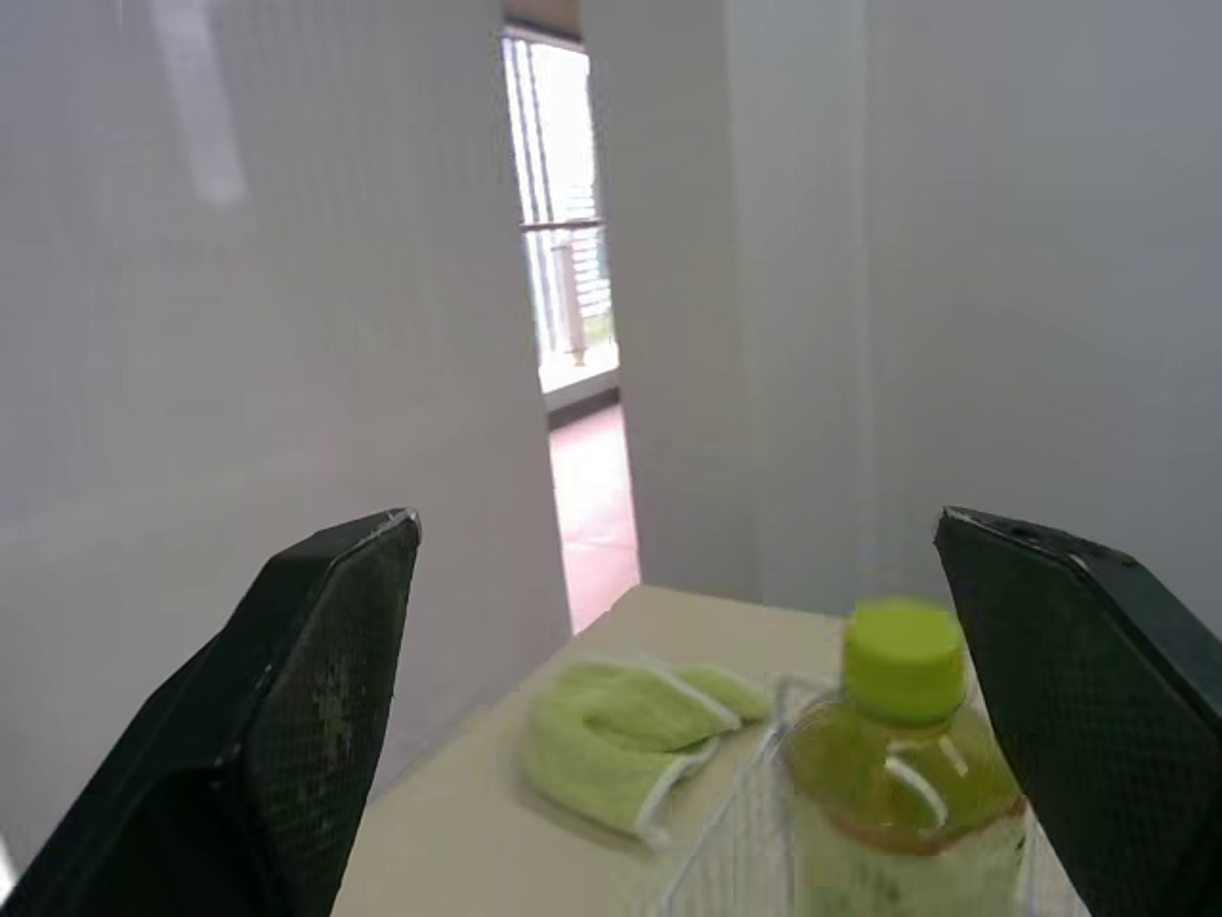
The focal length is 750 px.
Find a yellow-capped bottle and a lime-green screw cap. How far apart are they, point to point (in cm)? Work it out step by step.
Yellow-capped bottle: pixel (909, 810), depth ≈ 18.0 cm
Lime-green screw cap: pixel (902, 640), depth ≈ 17.6 cm
Gap across the image ≈ 4.3 cm
Depth gap = 18.0 − 17.6 = 0.4 cm
Total distance = √(gap across the image² + depth gap²) = √(4.3² + 0.4²) = 4.3 cm
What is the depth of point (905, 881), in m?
0.182
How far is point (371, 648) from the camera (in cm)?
8.3
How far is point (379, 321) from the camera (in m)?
0.782
